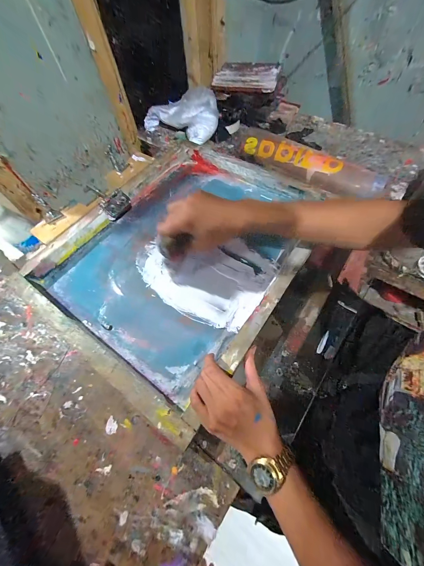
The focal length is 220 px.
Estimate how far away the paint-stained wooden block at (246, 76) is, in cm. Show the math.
Opposite edges: (213, 76), (278, 78)
Real span ≈ 18.8 cm
Apparent span = √((278 - 213)² + (78 - 76)²) = 65 px
Depth = focal length · real span / apparent span = 220 · 18.8 / 65 = 63.6 cm
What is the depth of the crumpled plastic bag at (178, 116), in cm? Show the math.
Opposite edges: (145, 117), (218, 117)
Real span ≈ 22.4 cm
Apparent span = 218 - 145 = 73 px
Depth = focal length · real span / apparent span = 220 · 22.4 / 73 = 67.5 cm
